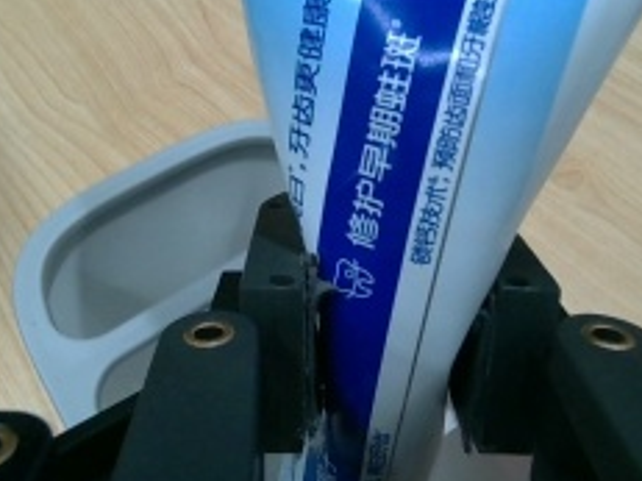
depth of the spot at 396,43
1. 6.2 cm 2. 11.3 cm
1. 6.2 cm

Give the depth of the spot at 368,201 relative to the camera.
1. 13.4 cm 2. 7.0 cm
2. 7.0 cm

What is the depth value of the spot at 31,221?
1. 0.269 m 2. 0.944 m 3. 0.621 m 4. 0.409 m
1. 0.269 m

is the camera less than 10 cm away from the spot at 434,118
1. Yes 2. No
1. Yes

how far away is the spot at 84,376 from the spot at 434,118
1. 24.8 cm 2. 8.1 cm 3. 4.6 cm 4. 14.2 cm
2. 8.1 cm

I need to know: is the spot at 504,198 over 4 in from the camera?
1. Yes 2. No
2. No

